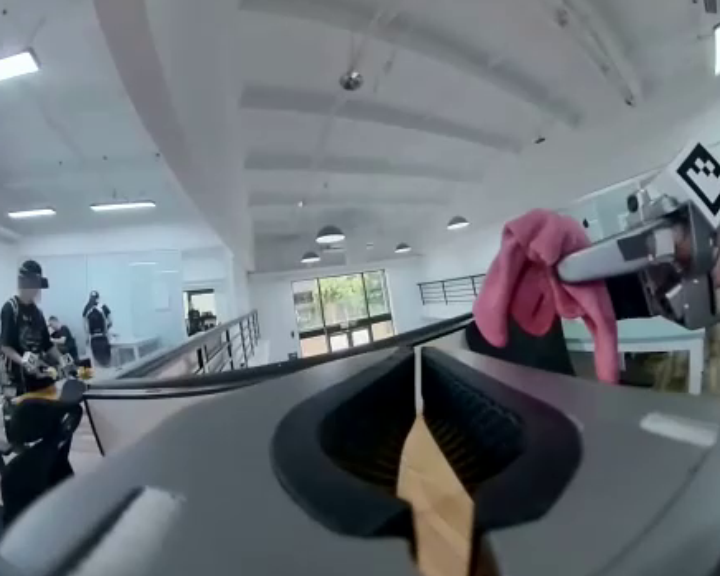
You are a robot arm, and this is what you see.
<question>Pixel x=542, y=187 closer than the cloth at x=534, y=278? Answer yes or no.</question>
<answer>No</answer>
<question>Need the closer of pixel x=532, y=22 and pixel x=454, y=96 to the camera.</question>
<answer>Pixel x=532, y=22</answer>
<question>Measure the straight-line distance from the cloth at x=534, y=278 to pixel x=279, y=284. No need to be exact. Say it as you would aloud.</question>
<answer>Six hundred eighty-eight centimetres</answer>
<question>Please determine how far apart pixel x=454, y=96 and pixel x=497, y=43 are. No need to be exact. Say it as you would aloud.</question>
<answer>One hundred eleven centimetres</answer>
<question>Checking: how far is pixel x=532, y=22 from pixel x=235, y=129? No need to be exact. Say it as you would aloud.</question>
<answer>Three hundred ninety-seven centimetres</answer>
